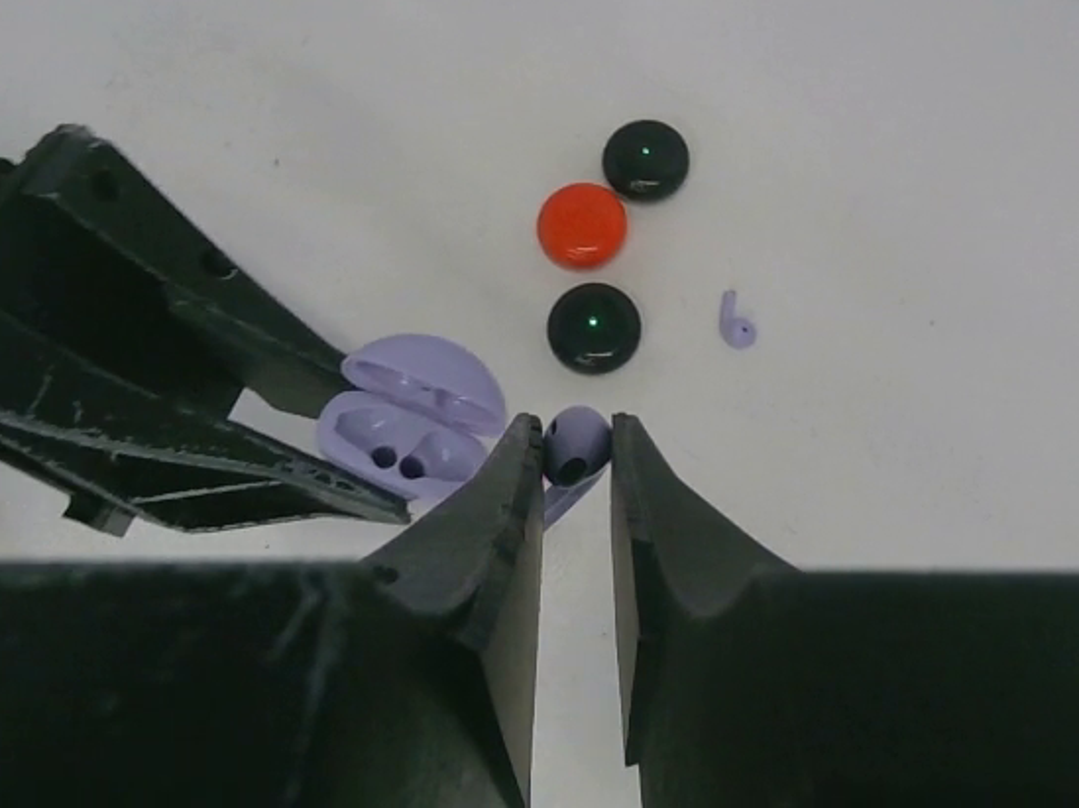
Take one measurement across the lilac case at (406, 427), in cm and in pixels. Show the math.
Actual size ≈ 4.3 cm
Edge pixels: (378, 484), (449, 342)
Size in the image = √((449 - 378)² + (484 - 342)²) = 159 px
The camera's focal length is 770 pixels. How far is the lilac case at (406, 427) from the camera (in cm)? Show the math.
Depth = focal length · actual size / size in the image = 770 · 4.3 / 159 = 20.8 cm
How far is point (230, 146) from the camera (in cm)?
46.1
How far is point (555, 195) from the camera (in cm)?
41.8
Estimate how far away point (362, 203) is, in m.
0.44
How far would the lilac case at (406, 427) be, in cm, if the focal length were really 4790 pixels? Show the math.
Depth = focal length · actual size / size in the image = 4790 · 4.3 / 159 = 129.5 cm
